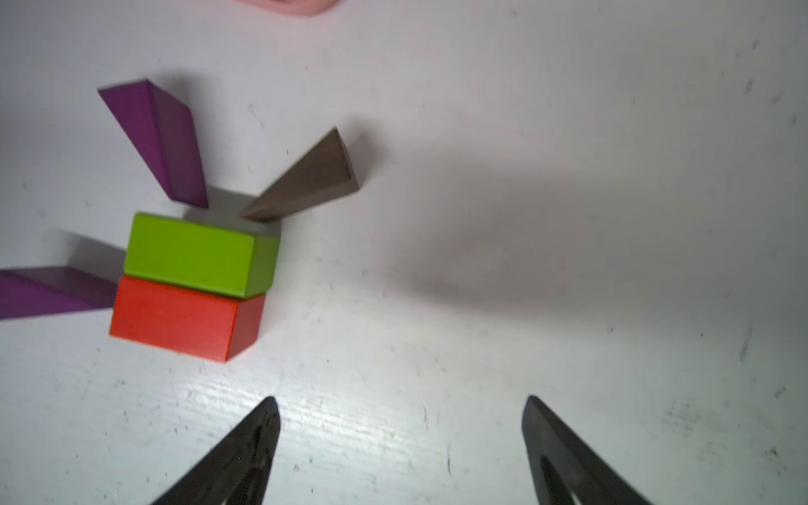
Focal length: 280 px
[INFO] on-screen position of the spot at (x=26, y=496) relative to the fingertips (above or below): Below
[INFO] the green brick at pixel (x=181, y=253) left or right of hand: Left
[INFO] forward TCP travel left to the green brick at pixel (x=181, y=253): 6.0 cm
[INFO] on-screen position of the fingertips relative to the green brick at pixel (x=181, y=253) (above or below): Below
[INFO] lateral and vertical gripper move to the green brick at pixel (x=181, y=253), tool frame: 11.0 cm to the left, 2.4 cm up
